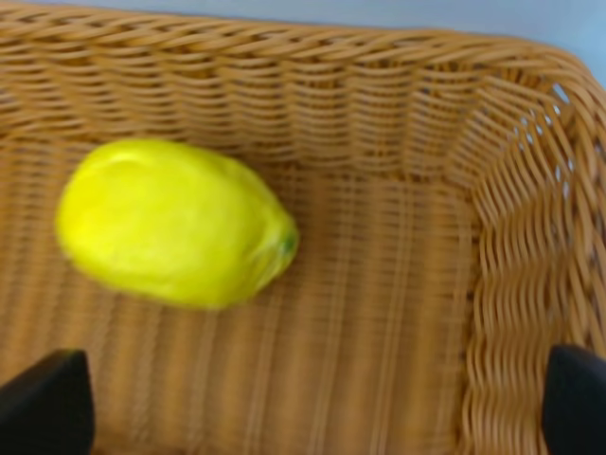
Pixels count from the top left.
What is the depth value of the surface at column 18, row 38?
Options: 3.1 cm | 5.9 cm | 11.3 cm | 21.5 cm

21.5 cm

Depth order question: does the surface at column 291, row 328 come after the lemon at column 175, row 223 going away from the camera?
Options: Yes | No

Yes

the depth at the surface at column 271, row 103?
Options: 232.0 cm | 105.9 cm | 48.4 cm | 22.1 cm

22.1 cm

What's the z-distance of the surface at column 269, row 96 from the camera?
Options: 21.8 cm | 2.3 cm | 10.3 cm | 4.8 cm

21.8 cm

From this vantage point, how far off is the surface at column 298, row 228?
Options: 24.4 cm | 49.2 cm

24.4 cm

